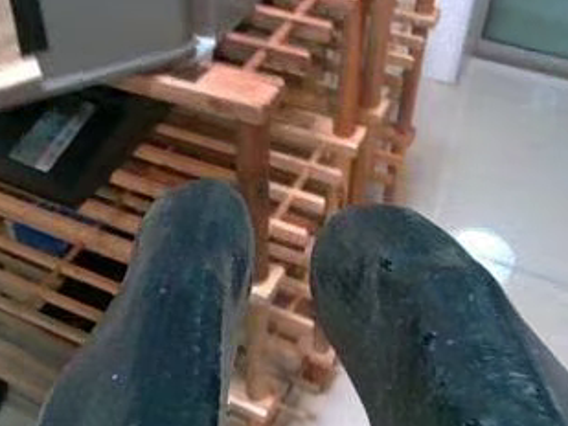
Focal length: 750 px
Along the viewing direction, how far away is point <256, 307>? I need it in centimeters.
61.5cm
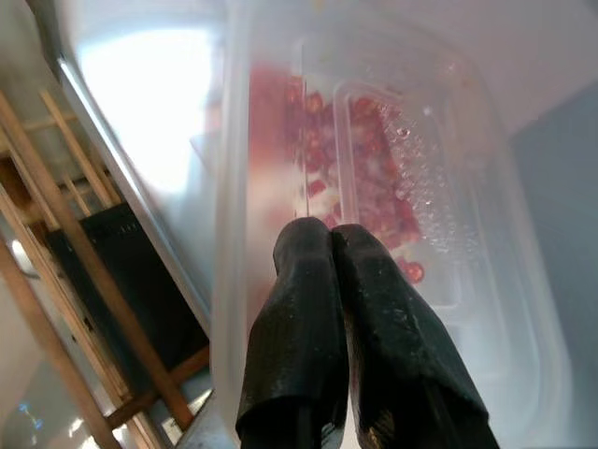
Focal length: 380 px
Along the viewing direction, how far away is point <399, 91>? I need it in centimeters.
18.9cm
